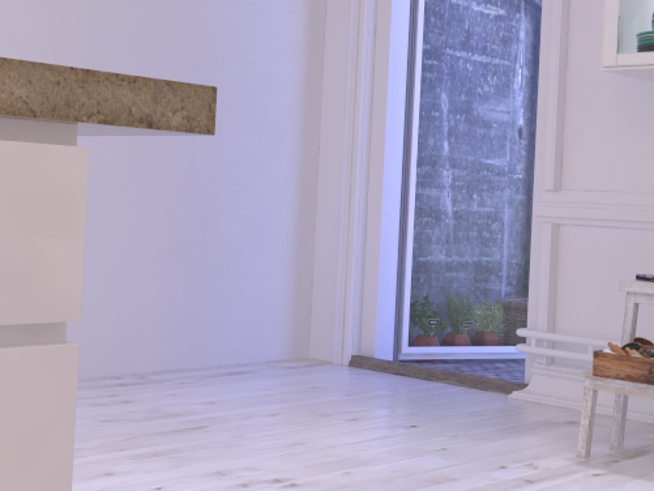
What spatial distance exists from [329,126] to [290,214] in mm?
455

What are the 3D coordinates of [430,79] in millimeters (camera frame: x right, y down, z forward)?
(483, -780, 5375)

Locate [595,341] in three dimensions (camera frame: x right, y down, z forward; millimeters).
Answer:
(1004, 359, 4283)

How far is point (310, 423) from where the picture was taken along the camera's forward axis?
390 cm

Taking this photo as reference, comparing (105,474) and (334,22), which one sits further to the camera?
(334,22)

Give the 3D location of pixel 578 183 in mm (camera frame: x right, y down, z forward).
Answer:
(974, -239, 4414)

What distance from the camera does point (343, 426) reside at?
3870mm

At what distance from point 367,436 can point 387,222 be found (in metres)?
1.70

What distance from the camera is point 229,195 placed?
16.7ft

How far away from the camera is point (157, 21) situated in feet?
15.6

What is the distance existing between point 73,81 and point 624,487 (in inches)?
99.3

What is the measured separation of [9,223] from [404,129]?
4.49m

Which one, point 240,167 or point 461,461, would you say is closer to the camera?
point 461,461

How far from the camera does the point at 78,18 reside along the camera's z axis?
14.8 ft

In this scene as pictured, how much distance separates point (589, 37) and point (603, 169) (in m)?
0.52

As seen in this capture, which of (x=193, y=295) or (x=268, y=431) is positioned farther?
(x=193, y=295)

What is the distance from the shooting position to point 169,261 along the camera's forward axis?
16.0ft

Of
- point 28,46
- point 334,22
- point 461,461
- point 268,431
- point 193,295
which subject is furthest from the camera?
point 334,22

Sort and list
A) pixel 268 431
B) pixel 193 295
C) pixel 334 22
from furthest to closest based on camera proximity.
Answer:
pixel 334 22 → pixel 193 295 → pixel 268 431

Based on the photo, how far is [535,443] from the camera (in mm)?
3694

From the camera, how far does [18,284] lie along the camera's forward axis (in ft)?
3.13

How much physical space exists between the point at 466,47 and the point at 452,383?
5.35 feet

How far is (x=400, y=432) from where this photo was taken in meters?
3.79
